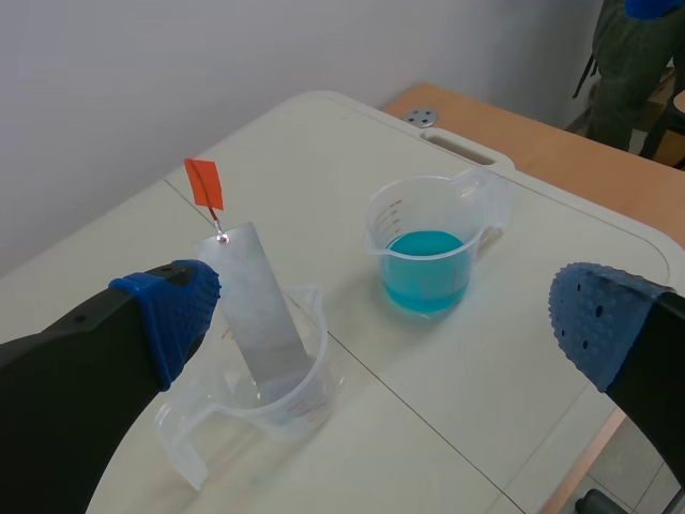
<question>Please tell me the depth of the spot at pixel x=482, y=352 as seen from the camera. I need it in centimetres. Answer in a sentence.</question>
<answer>The camera is separated from the spot at pixel x=482, y=352 by 33.0 centimetres.</answer>
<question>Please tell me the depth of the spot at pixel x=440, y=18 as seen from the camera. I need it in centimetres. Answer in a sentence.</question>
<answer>The camera is separated from the spot at pixel x=440, y=18 by 96.7 centimetres.</answer>
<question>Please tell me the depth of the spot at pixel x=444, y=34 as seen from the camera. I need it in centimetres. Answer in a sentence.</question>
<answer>The camera is separated from the spot at pixel x=444, y=34 by 100.3 centimetres.</answer>
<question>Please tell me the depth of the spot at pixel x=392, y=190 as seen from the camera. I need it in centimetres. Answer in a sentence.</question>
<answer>The camera is separated from the spot at pixel x=392, y=190 by 35.6 centimetres.</answer>
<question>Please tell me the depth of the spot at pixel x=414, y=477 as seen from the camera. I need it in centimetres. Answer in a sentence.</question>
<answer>The camera is separated from the spot at pixel x=414, y=477 by 28.2 centimetres.</answer>
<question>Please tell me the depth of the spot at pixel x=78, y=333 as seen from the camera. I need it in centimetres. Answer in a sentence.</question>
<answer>The camera is separated from the spot at pixel x=78, y=333 by 7.1 centimetres.</answer>
